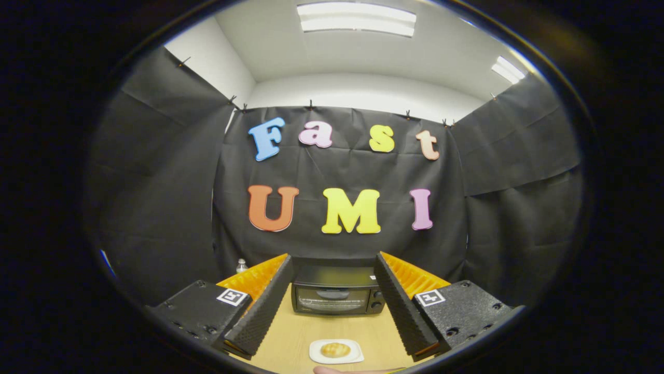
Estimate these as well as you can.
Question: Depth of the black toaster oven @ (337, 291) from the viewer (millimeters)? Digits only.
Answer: 468

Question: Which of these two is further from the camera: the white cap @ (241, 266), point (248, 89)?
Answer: point (248, 89)

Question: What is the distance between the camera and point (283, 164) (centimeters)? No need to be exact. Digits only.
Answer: 103

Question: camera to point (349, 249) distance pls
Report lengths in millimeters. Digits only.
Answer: 898

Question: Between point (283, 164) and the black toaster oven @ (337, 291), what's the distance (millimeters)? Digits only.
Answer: 877

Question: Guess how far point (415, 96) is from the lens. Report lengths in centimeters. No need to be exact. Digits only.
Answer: 166

